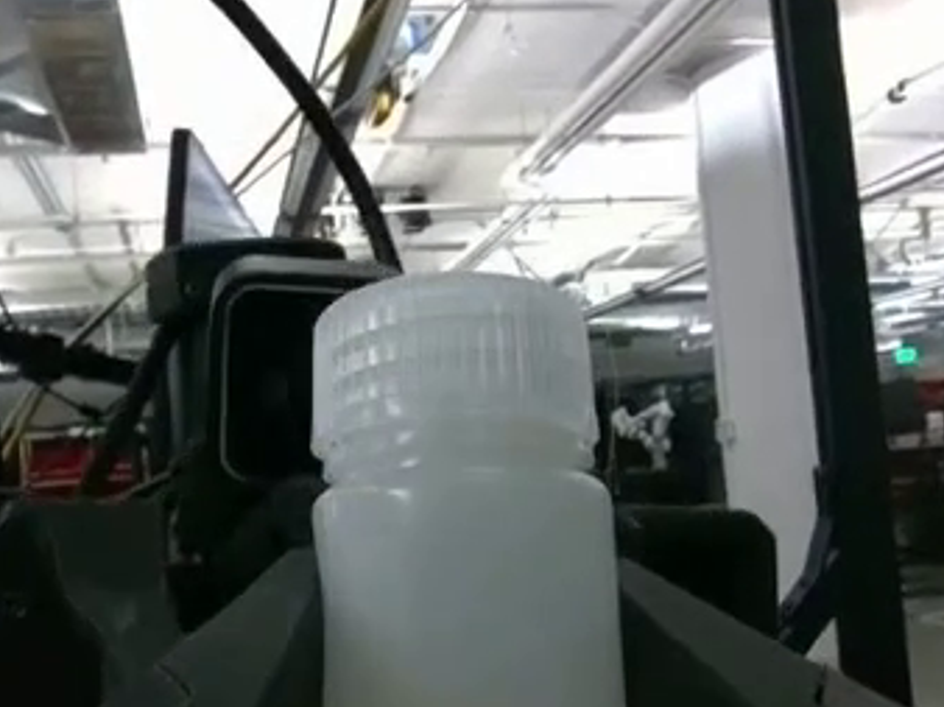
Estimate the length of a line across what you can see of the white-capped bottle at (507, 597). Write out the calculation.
Physical size: about 3.0 cm
Edges: (326, 601), (617, 596)
Size in pixels = sqrt((617 - 326)^2 + (601 - 596)^2) = 291 px
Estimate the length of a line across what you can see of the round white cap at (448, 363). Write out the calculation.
Physical size: about 3.0 cm
Edges: (313, 369), (586, 358)
Size in pixels = sqrt((586 - 313)^2 + (369 - 358)^2) = 273 px
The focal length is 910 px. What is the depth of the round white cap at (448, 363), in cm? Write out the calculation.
Distance from the camera = focal length * physical size / size in pixels = 910 * 3.0 / 273 = 10.0 cm
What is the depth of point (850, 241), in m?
0.610
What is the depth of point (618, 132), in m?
4.542
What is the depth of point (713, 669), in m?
0.078
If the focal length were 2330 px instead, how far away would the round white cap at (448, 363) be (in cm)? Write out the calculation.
Distance from the camera = focal length * physical size / size in pixels = 2330 * 3.0 / 273 = 25.6 cm
